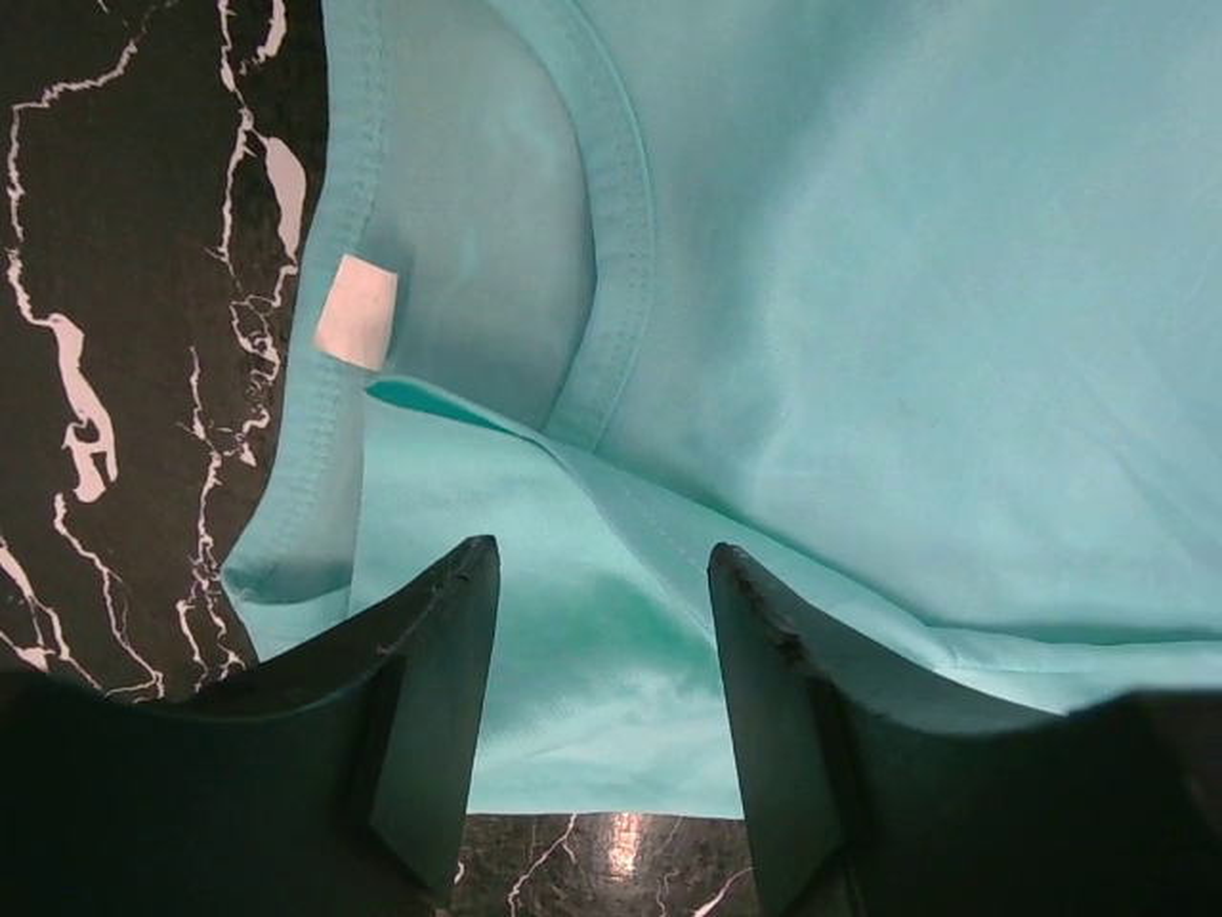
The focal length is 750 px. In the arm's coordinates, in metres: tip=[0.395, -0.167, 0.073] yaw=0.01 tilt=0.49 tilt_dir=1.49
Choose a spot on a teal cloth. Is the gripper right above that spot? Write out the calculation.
Teal cloth: pixel (837, 287)
Spot straight below the gripper: (597, 478)
Offset right in the image: about 0.060 m
Offset up in the image: about 0.047 m
Image right, in the arm's axes = (cos(yaw), sin(yaw)) = (cos(0.01), sin(0.01)) = (1.000, 0.010)
Image up, in the arm's axes = (-sin(yaw), cos(yaw)) = (-0.010, 1.000)
Move = offset right * image right + offset up * image up = 0.060 * (1.000, 0.010) + 0.047 * (-0.010, 1.000) = (0.060, 0.048) m
Goal = tip + move = (0.395, -0.167) + (0.060, 0.048) = (0.455, -0.119) m
Distance to move = sqrt(0.060^2 + 0.048^2) = 0.077 m
Lined up (within 0.02 m)? 0.077 >= 0.02, so no
